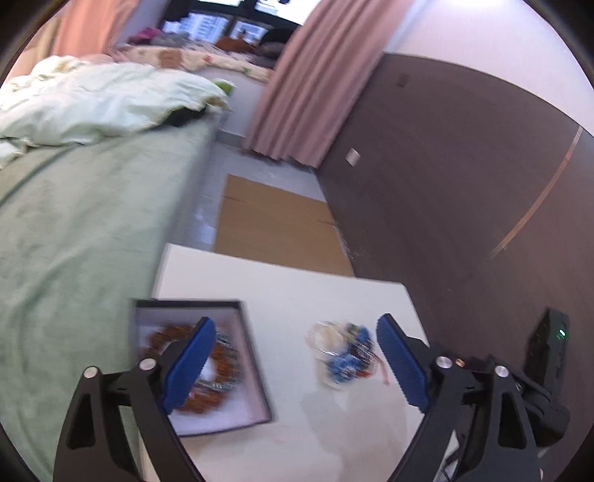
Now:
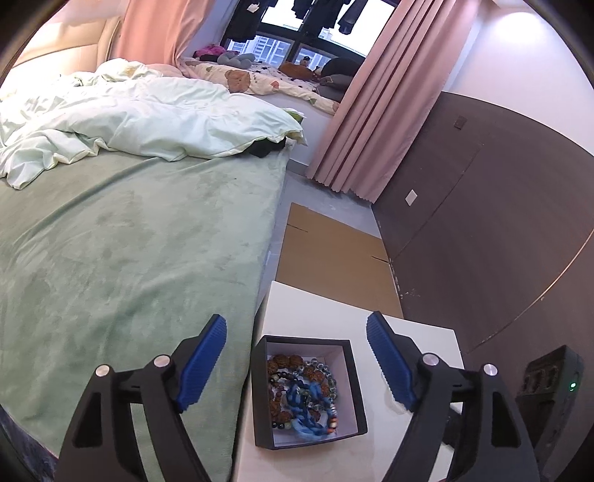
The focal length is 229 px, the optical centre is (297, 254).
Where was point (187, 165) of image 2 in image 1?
[103, 145]
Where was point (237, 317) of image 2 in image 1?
[132, 288]
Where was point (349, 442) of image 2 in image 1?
[274, 429]
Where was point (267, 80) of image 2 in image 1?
[199, 56]
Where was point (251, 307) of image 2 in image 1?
[148, 275]
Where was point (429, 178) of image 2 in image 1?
[370, 136]
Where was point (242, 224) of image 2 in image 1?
[147, 192]
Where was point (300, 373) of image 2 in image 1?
hidden
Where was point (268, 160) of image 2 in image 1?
[188, 129]
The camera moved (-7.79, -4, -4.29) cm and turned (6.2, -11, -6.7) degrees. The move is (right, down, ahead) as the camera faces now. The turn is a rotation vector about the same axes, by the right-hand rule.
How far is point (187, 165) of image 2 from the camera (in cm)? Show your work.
Match in image 1: (103, 145)
Lens distortion: too large to triangulate
Depth ≈ 49.0 cm
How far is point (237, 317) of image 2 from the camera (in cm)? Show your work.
Match in image 1: (132, 288)
Lens distortion: too large to triangulate
Depth ≈ 29.1 cm
